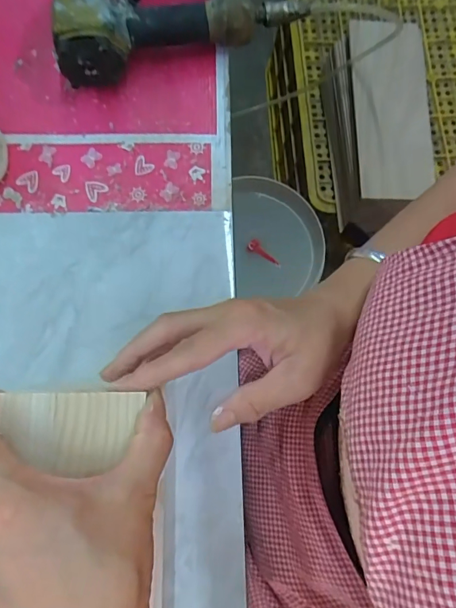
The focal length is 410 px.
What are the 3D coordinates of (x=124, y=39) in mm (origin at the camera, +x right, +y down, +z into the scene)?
(-98, -249, 376)

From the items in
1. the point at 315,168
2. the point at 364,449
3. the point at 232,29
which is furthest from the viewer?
the point at 315,168

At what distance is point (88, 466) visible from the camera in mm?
238

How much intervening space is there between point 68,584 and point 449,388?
0.179 meters

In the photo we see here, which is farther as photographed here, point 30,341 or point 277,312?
point 30,341

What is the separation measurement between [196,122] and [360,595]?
0.435m

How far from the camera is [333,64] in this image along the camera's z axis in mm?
765

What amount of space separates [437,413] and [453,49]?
0.997m

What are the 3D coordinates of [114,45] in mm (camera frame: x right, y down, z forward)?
(-105, -239, 370)

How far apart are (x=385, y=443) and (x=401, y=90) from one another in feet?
2.279

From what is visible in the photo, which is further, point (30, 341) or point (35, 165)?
point (35, 165)

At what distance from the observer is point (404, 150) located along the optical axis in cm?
70.0

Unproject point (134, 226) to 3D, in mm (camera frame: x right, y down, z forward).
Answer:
(-87, -73, 382)

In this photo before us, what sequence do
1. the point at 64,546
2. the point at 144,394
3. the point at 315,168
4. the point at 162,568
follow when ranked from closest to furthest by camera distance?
the point at 64,546 < the point at 144,394 < the point at 162,568 < the point at 315,168

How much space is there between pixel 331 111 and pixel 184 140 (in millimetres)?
436

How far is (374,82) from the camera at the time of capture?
0.666m

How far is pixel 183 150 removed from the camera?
0.404 m

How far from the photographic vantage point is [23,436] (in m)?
0.239

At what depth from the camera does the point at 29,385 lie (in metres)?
0.358

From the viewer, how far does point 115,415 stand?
0.244m

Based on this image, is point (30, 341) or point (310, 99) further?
point (310, 99)

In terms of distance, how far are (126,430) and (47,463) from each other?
0.046m

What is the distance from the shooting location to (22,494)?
19.0cm
